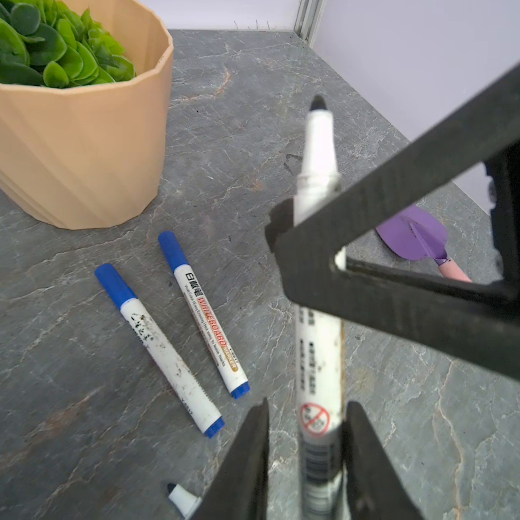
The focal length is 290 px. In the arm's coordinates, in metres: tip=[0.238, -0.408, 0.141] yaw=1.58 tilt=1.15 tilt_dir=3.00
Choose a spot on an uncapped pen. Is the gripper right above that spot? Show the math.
Uncapped pen: pixel (319, 351)
Spot straight below the gripper: (297, 425)
Gap right in the image ≈ -0.005 m, after correcting for the viewing angle (in raw pixels, the point is right of the landing spot)
Gap up in the image ≈ 0.009 m
Image right, in the arm's axes = (cos(yaw), sin(yaw)) = (cos(1.58), sin(1.58)) = (-0.009, 1.000)
Image up, in the arm's axes = (-sin(yaw), cos(yaw)) = (-1.000, -0.009)
Move = gap right × image right + gap up × image up = -0.005 × (-0.009, 1.000) + 0.009 × (-1.000, -0.009) = (-0.009, -0.005) m
Target = tip + move = (0.238, -0.408) + (-0.009, -0.005) = (0.229, -0.413) m
Length of the move = √((-0.009)² + (-0.005)²) = 0.010 m
Lined up (within 0.02 m)? 0.010 < 0.02, so yes
